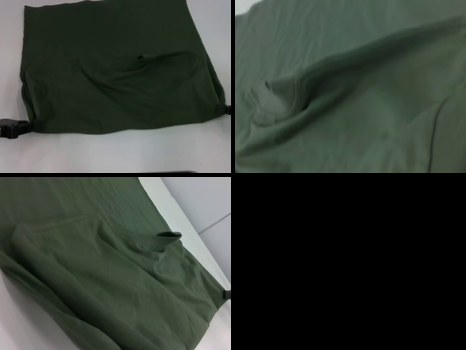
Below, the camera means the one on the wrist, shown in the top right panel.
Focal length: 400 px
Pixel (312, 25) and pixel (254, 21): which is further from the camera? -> Pixel (254, 21) is deeper.
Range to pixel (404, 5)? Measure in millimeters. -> 376 millimetres.
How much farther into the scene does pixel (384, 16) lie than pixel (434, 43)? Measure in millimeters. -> Looks like 70 millimetres.
